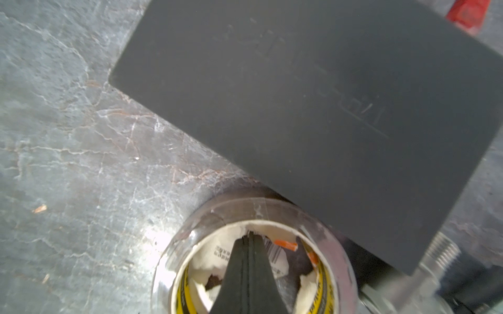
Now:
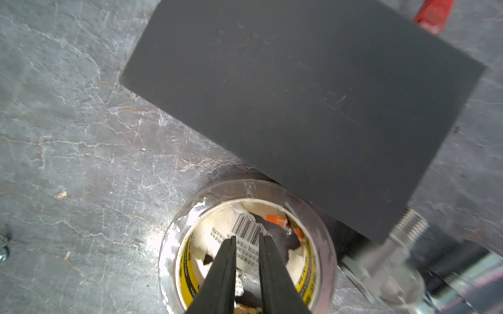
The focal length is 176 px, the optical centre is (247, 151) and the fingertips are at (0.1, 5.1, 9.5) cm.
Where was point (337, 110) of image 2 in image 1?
[361, 120]
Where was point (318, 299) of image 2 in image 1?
out of view
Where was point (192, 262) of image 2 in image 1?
[190, 287]
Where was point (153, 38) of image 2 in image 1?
[149, 31]
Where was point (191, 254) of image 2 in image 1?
[190, 278]
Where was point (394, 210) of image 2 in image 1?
[425, 236]
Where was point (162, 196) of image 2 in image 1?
[157, 211]
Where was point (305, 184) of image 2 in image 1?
[324, 205]
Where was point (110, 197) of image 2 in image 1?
[97, 213]
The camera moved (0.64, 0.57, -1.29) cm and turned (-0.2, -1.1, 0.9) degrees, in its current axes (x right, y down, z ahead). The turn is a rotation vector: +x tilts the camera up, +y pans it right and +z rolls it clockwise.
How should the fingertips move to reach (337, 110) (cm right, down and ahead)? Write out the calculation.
In image 1: (361, 120)
Lens distortion: small
Without the rotation = (361, 120) rotated by (0.2, 1.1, -0.9) degrees = (365, 117)
Parallax in x = 365 - 337 = 28 px
Pixels from centre = 365 - 247 = 118 px
Depth = (focal length * move right - pixels from centre * move ahead) / parallax = (176 * 0.64 - 118 * (-1.29)) / 28 = (112.64 - (-152.22)) / 28 = 264.86 / 28 = 9.5 cm
Right of the camera = (x - centre x) * depth / focal length = (337 - 247) * 9.5 / 176 = 4.9 cm
Down from the camera = (y - centre y) * depth / focal length = (110 - 151) * 9.5 / 176 = -2.2 cm
From the fingertips = (right, down, depth) - fingertips = (4.9, -2.2, 9.5) - (0.1, 5.1, 9.5) = (4.8, -7.3, 0.0) cm
Between the fingers? no
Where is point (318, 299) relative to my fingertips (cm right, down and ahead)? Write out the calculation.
In image 1: out of view, so can't triangulate
Estimated depth ~ 9.9 cm
Right of the camera ~ 4.0 cm
Down from the camera ~ 7.8 cm
From the fingertips = (right, down, depth) - fingertips = (4.0, 7.8, 9.9) - (0.1, 5.1, 9.5) = (3.9, 2.7, 0.4) cm
Between the fingers? no
